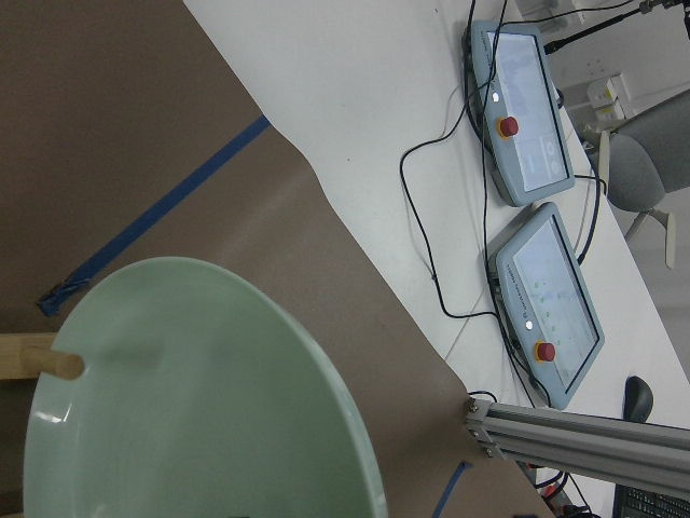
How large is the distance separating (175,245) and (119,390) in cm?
15.3

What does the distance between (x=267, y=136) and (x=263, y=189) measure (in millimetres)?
46

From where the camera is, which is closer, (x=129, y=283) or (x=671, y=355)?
(x=129, y=283)

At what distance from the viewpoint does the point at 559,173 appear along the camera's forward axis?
891mm

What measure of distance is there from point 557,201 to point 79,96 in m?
0.840

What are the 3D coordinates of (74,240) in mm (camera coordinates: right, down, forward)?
(-173, -14, 320)

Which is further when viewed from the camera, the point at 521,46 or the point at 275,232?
the point at 521,46

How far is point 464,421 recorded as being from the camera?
0.546 metres

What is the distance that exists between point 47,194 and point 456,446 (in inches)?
17.65

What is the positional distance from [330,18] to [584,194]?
0.666 m

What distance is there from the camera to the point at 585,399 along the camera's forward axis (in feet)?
3.093

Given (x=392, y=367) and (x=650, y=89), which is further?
(x=650, y=89)

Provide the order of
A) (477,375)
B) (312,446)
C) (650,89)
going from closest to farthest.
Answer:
(312,446), (477,375), (650,89)

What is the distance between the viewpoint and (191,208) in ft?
1.218

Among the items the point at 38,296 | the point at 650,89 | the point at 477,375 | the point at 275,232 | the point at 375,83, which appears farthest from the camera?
the point at 650,89

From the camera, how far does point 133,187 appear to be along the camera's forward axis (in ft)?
1.136

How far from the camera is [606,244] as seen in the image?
1065mm

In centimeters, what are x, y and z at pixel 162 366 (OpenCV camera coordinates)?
(-8.0, 4.5, 21.8)

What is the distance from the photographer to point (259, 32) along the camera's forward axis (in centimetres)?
54.3

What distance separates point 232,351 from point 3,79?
0.240m

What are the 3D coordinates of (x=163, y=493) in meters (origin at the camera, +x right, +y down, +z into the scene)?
(-0.078, 0.100, 0.215)

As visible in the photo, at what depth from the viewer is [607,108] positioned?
2.132 m

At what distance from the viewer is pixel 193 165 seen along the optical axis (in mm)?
376
